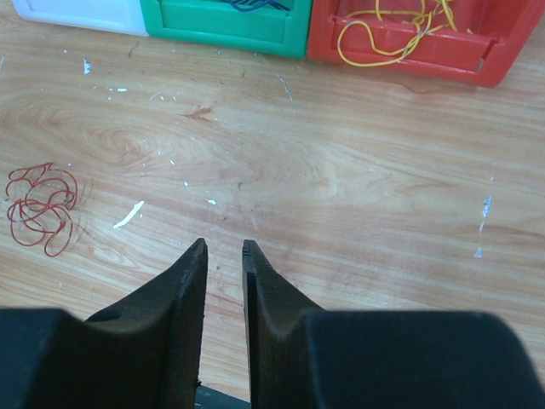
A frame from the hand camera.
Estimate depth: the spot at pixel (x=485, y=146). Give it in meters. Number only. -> 0.259
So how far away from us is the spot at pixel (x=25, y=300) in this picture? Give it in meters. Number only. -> 0.300
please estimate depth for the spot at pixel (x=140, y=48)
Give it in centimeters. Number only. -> 29.9
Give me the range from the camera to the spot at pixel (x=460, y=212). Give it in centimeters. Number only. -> 25.9
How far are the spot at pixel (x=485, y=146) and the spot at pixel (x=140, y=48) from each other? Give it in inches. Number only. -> 10.8
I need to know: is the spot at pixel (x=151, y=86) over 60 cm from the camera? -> nope
